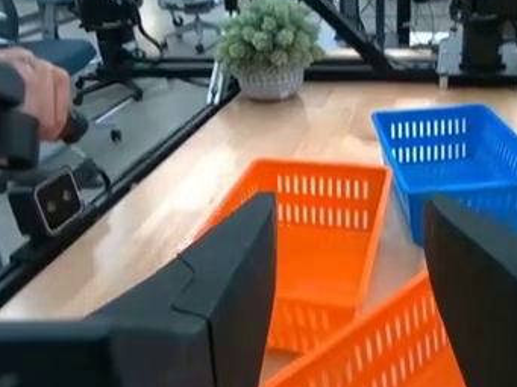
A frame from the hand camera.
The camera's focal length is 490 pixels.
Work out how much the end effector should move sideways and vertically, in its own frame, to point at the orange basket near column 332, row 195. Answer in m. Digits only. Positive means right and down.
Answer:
[0.008, 0.119]
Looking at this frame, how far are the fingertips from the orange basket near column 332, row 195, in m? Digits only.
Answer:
0.262
